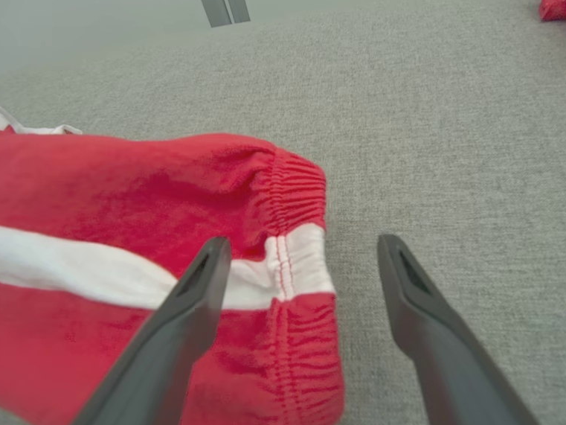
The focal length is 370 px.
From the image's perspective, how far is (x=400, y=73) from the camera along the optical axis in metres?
0.227

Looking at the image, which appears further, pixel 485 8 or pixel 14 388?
pixel 485 8

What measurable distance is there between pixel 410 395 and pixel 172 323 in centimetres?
8.3

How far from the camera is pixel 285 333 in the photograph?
0.095 m

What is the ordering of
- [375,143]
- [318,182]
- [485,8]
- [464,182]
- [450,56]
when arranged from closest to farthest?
[318,182] → [464,182] → [375,143] → [450,56] → [485,8]

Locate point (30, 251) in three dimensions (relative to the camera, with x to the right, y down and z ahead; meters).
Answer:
(-0.086, 0.013, 0.124)

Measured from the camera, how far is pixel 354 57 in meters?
0.252

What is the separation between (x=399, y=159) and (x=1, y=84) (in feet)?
1.380

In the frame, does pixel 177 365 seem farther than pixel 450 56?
No

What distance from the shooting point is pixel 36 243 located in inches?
4.93

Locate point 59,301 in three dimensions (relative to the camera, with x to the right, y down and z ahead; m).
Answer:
(-0.075, 0.030, 0.123)

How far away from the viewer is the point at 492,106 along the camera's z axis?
0.190 metres

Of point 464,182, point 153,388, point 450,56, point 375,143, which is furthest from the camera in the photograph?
point 450,56

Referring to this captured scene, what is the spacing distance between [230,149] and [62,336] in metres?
0.083

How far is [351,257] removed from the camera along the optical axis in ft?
0.494

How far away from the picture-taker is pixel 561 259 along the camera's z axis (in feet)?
0.432

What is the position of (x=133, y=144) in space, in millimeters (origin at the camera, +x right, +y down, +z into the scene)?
(-51, -23, 126)

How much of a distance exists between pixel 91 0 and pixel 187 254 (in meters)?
0.743

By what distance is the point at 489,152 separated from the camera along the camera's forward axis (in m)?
0.170

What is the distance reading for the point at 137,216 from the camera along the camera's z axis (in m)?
0.126

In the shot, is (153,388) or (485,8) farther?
(485,8)

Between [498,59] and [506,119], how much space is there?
6.1 cm

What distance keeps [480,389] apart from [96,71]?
0.382m
